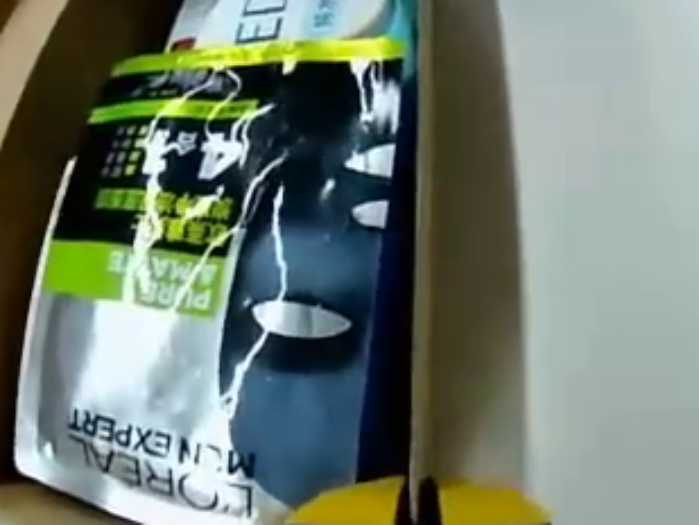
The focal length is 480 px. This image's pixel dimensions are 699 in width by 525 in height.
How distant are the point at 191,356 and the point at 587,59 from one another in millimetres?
213

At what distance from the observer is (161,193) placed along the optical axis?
142 mm

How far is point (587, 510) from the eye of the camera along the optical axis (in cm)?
14.3

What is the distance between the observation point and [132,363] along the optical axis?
0.421 feet

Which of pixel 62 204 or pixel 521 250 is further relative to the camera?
pixel 521 250

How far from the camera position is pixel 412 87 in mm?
141

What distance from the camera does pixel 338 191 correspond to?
5.32 inches

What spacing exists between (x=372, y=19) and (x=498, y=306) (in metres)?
0.115

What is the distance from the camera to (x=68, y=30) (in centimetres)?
16.3

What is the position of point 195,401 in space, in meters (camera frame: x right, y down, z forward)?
(-0.043, 0.038, 0.123)

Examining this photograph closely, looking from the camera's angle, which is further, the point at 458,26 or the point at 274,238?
the point at 458,26

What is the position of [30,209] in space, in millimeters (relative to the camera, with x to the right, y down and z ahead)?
(-124, -21, 154)

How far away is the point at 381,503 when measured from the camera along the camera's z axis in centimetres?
9.2

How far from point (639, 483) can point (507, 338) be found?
0.079 metres

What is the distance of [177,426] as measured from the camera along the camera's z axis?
122mm

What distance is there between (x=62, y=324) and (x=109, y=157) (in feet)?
0.193

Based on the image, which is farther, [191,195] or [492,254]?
[492,254]
